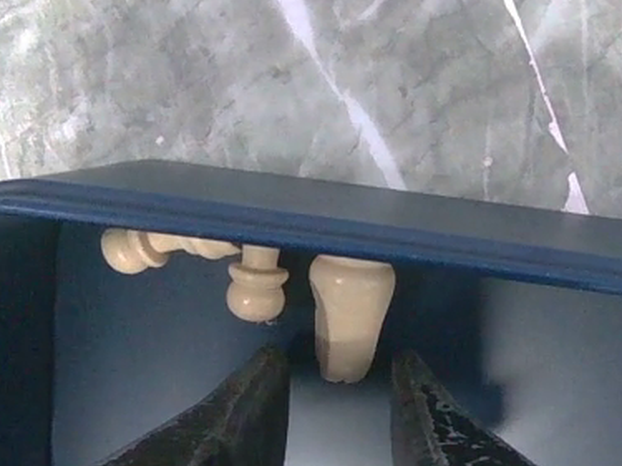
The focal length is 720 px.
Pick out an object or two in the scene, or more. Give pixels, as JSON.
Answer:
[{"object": "tray", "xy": [498, 229]}]

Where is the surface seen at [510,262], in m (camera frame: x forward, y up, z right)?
(0.094, -0.004, 0.027)

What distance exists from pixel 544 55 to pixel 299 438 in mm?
96

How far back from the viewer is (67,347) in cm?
15.9

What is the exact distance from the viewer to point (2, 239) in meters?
0.13

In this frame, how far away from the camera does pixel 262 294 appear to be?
0.467 ft

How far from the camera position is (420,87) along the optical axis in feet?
0.48

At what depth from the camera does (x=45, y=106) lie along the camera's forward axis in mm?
155

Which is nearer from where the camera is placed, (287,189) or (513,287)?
(287,189)

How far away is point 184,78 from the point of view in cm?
15.1

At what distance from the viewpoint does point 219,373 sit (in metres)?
0.16

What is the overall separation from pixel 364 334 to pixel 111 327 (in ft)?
0.19

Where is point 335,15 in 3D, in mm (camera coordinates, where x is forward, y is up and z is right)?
(145, 43, 5)

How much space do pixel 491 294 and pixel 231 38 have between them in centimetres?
7.4

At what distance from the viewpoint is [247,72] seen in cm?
14.9

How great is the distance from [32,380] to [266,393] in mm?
62

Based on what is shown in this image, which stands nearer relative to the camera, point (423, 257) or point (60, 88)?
point (423, 257)

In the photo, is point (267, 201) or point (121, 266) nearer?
point (267, 201)
